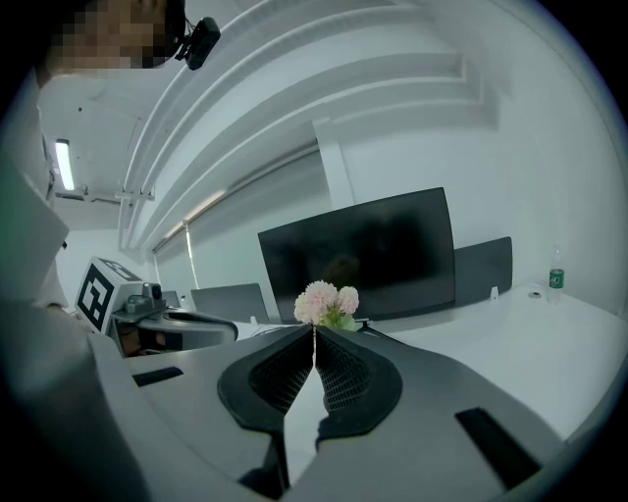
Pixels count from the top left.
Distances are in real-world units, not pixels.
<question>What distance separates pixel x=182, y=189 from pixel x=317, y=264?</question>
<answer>62.0 inches</answer>
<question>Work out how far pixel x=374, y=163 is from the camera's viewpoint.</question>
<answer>22.5 inches</answer>
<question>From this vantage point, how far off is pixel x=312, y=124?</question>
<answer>24.8 inches</answer>
